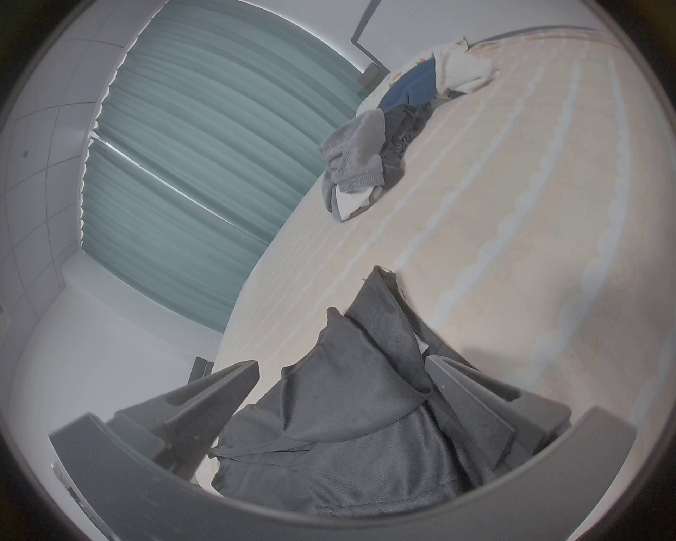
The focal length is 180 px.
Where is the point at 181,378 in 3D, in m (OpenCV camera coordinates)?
(-1.842, 1.271, 1.550)

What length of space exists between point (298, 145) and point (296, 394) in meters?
1.59

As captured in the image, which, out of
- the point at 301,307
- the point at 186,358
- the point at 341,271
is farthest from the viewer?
the point at 186,358

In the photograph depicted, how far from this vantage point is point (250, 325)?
0.59 metres

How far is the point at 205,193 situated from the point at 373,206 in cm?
167.4

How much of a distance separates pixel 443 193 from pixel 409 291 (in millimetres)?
126

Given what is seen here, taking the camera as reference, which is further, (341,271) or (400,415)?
(341,271)

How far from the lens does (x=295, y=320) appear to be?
328mm

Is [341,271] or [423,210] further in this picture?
[341,271]

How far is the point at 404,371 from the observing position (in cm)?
11.8

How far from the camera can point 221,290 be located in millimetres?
1903

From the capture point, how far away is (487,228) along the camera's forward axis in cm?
12.8

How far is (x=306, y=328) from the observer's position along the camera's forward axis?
28.3 cm

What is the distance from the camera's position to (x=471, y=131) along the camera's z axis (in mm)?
188

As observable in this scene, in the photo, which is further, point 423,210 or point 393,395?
point 423,210

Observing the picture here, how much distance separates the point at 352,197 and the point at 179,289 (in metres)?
2.46

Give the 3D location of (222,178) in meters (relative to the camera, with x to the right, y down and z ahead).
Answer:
(-0.964, -0.774, 1.281)

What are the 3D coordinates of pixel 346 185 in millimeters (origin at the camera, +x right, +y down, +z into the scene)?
(16, -148, 301)

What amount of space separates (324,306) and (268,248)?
1165 mm

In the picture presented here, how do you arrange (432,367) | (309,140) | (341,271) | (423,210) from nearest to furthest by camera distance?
(432,367) < (423,210) < (341,271) < (309,140)

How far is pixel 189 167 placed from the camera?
1.15 m

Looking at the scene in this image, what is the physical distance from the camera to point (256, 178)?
1.34 meters

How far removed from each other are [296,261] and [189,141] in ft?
5.20
